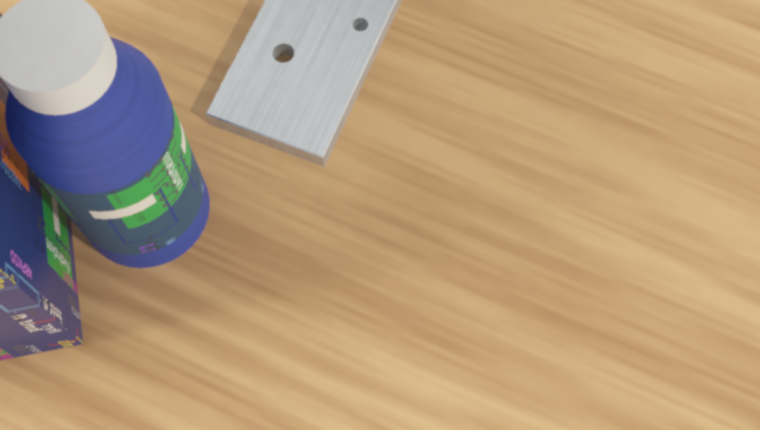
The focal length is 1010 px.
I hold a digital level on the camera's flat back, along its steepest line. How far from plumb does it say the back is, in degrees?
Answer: 69°
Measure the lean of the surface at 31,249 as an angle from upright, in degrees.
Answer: 0°
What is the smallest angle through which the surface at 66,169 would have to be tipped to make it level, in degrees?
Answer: 66°
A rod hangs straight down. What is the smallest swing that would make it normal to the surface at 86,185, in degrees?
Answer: 90°
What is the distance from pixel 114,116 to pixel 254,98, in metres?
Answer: 0.10m
